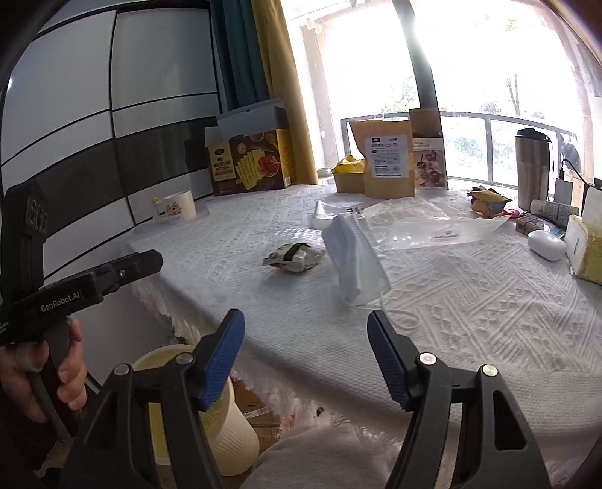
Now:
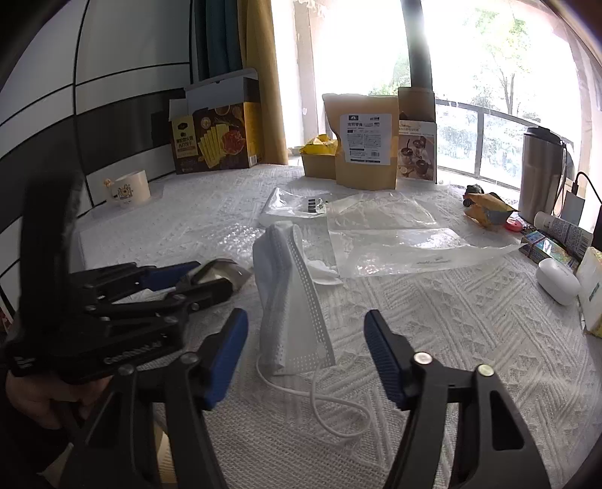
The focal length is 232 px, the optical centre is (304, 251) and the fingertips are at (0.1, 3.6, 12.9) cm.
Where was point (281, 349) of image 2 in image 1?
[358, 281]
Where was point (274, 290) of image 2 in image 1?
[345, 253]
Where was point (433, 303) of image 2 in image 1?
[449, 263]
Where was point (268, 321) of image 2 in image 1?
[344, 271]
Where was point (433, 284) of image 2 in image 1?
[448, 253]
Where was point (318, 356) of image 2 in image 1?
[380, 287]
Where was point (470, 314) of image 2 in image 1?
[475, 267]
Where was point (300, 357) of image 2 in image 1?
[369, 290]
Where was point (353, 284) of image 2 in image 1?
[393, 256]
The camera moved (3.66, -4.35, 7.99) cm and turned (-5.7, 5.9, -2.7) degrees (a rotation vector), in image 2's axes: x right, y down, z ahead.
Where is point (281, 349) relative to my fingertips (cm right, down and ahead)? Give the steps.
In image 1: (358, 281)
Lens distortion: small
With the camera's turn undone = (358, 281) rotated by (5.7, -5.9, 2.7) degrees = (332, 259)
Shift in y = 259 - 349 = -90 px
Pixels from centre = 259 - 251 = 8 px
Depth = (focal length × move down - pixels from centre × move ahead) / shift = (232 × (-4.35) - 8 × 7.99) / (-90) = (-1009.2 - 63.92) / (-90) = -1073.12 / (-90) = 11.9 cm
Right of the camera ≈ -1.2 cm
Down from the camera ≈ 5.4 cm
Offset = (right, down, depth) - fingertips = (-1.2, 5.4, 11.9) - (0.1, 3.6, 12.9) = (-1.3, 1.8, -1.0) cm
Between the fingers? maybe
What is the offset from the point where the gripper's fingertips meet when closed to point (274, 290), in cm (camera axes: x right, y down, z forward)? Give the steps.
In image 1: (345, 253)
Lens distortion: small
With the camera's turn undone = (345, 253) rotated by (5.7, -5.9, 2.7) degrees = (321, 231)
Shift in y = 231 - 290 = -59 px
Pixels from centre = 231 - 251 = -20 px
Depth = (focal length × move down - pixels from centre × move ahead) / shift = (232 × (-4.35) - (-20) × 7.99) / (-59) = (-1009.2 - (-159.8)) / (-59) = -849.4 / (-59) = 14.4 cm
Right of the camera = (x - centre x) × depth / focal length = (274 - 304) × 14.4 / 232 = -1.9 cm
Down from the camera = (y - centre y) × depth / focal length = (290 - 251) × 14.4 / 232 = 2.4 cm
Offset = (right, down, depth) - fingertips = (-1.9, 2.4, 14.4) - (0.1, 3.6, 12.9) = (-2.0, -1.2, 1.5) cm
Between the fingers? no
